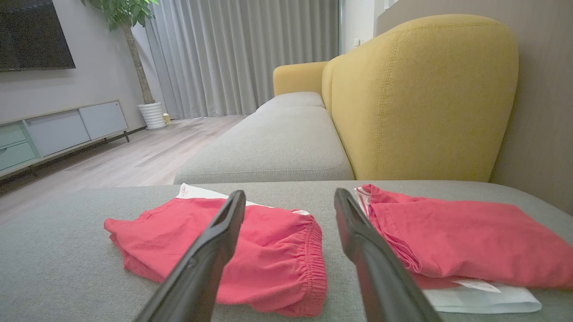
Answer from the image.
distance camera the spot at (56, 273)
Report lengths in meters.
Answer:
Around 0.270 meters
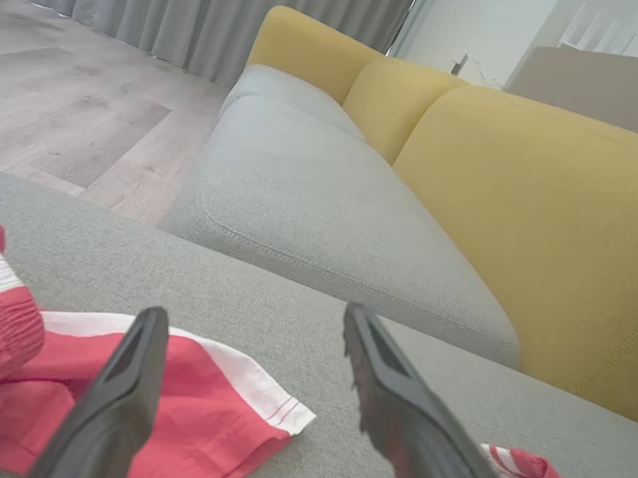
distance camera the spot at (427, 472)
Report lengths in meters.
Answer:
Around 0.065 meters
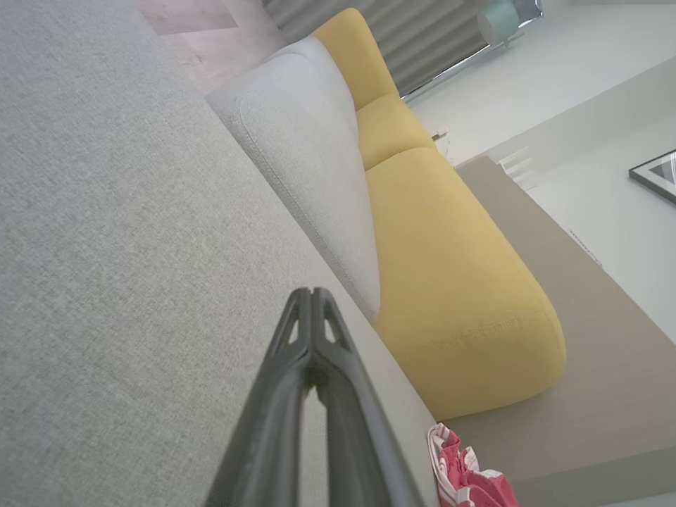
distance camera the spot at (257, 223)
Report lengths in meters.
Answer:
Around 0.333 meters
